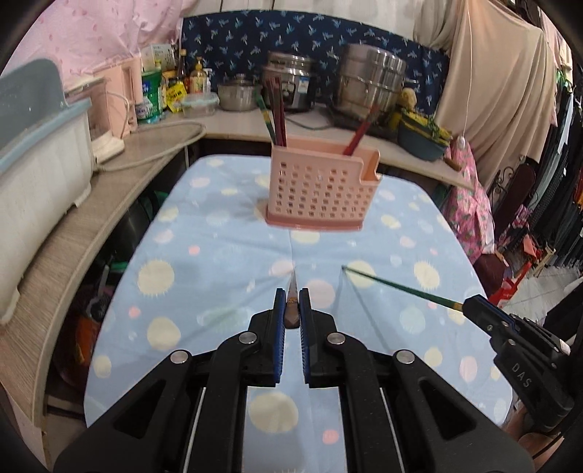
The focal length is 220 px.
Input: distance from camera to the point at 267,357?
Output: Approximately 6.9 cm.
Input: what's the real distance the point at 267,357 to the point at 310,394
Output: It comes to 19.9 cm.
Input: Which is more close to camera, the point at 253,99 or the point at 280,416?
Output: That's the point at 280,416.
